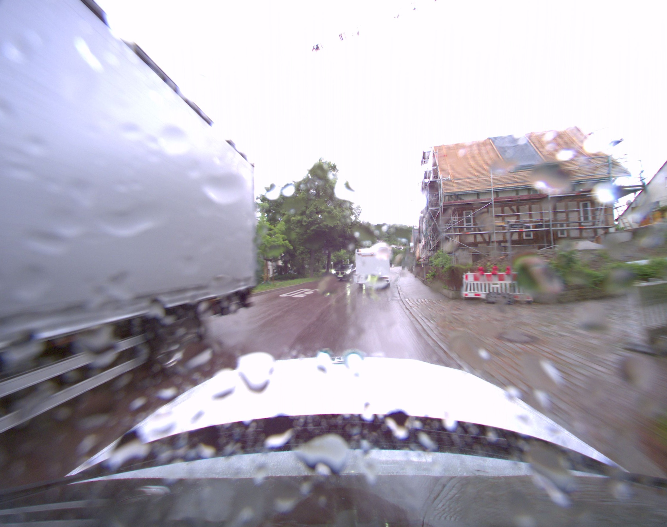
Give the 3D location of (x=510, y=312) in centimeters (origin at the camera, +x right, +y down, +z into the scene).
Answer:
(500, 145, 722)

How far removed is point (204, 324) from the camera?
429 cm

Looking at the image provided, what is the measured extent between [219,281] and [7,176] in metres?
2.99

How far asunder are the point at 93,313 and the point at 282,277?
29.7m

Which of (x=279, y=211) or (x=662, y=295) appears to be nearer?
(x=662, y=295)

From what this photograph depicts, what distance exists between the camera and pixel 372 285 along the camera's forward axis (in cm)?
1571

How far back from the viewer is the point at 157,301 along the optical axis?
2995 millimetres

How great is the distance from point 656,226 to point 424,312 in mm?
5013

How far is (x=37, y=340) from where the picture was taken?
2.00m

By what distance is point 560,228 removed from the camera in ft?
50.4

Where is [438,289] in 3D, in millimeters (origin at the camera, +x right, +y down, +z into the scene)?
(4958, 1354, 12360)

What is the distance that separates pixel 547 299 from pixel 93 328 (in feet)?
35.9

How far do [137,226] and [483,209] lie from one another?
1938cm

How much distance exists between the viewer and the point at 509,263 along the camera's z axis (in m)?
10.3

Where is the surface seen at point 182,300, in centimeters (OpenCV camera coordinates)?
(-219, 54, 351)

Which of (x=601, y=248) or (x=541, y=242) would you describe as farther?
(x=541, y=242)

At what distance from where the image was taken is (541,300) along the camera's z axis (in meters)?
8.31

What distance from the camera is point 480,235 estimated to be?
17276mm

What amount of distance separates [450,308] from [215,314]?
7028 millimetres

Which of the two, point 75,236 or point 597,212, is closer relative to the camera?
point 75,236

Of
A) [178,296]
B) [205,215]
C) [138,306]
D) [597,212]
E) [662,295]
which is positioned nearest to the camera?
[138,306]

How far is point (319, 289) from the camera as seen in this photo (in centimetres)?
1553

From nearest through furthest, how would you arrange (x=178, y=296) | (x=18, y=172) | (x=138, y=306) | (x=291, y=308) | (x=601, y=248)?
(x=18, y=172) → (x=138, y=306) → (x=178, y=296) → (x=291, y=308) → (x=601, y=248)
